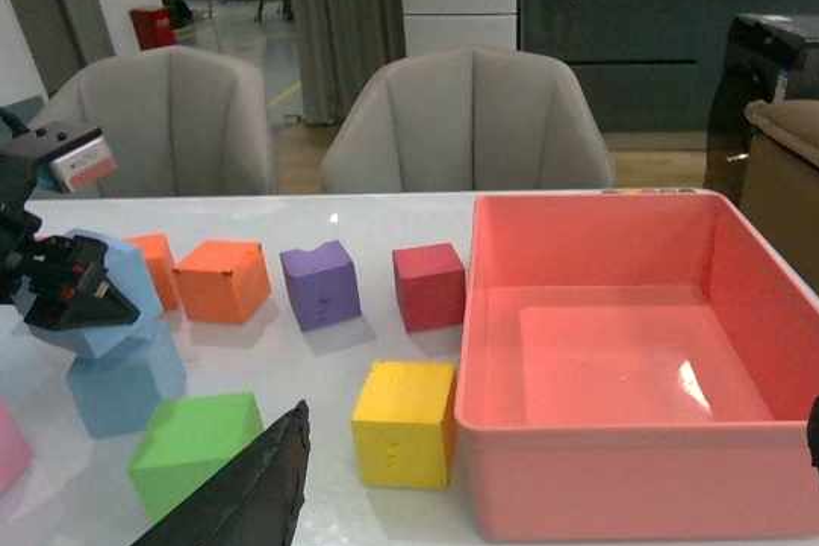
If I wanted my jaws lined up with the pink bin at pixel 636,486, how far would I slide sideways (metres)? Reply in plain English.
With respect to the gripper tips, the lateral displacement of the pink bin at pixel 636,486 is 0.078 meters to the right.

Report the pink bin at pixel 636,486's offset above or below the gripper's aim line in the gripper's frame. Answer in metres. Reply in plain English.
The gripper's vertical error to the pink bin at pixel 636,486, expressed in its own frame, is 0.204 meters down.

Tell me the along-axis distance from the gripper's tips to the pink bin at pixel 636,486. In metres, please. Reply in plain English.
Along where the gripper points, the separation between its tips and the pink bin at pixel 636,486 is 0.163 meters.

